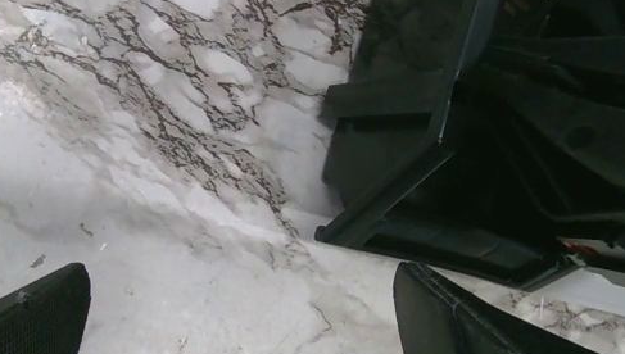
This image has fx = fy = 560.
Quick one: depth of the spot at pixel <232, 121> (mm)? Just the number.
=> 222
Estimate how far from the lens the spot at pixel <222, 308> is. Give it in mm. Just the number.
=> 225
Camera-to-spot at pixel <469, 46> range (mm)? Just the number.
=> 176
What is the distance between the camera and the spot at pixel <223, 210> (mm)? Just the number.
=> 222
Determine the additional camera distance of the spot at pixel <179, 82> over the spot at pixel <30, 337>. Give it in mm. Just the number.
=> 105
Distance of the spot at pixel <442, 125> from the lens (mm)? Just the number.
=> 172
Please compute the straight-line distance between the spot at pixel <232, 121> and the spot at pixel <442, 125>. Give it in mm. Just the number.
=> 87
